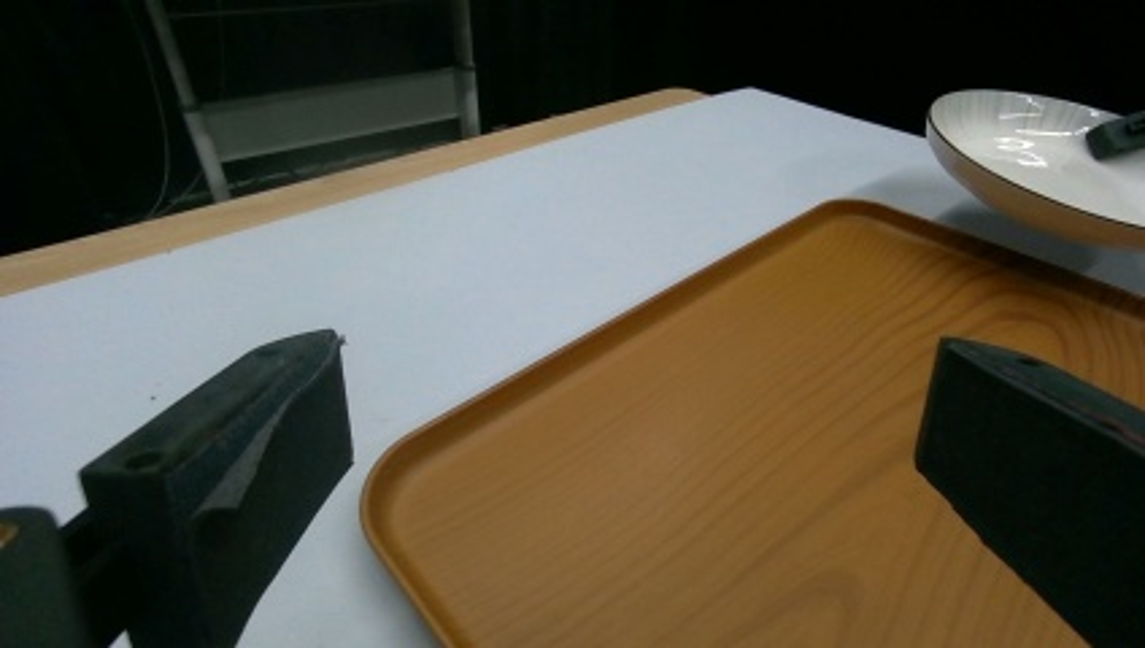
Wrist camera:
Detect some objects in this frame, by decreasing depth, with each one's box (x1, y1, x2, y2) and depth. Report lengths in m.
white bowl: [926, 89, 1145, 248], 0.401 m
brown wooden tray: [362, 200, 1145, 648], 0.235 m

